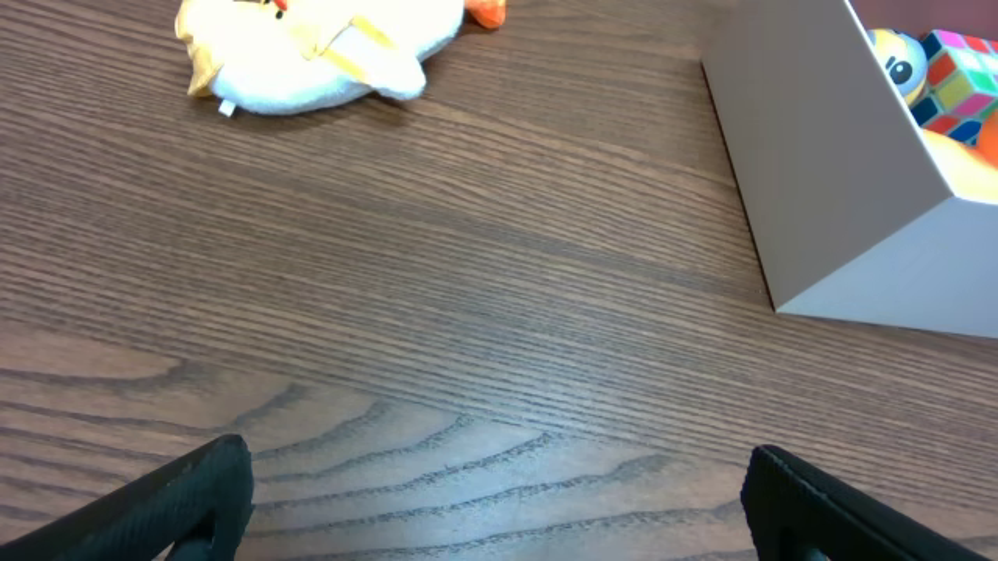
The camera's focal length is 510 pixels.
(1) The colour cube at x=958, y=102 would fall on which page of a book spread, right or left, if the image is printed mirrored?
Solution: left
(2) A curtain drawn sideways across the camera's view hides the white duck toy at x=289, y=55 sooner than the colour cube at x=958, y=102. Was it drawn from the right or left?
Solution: left
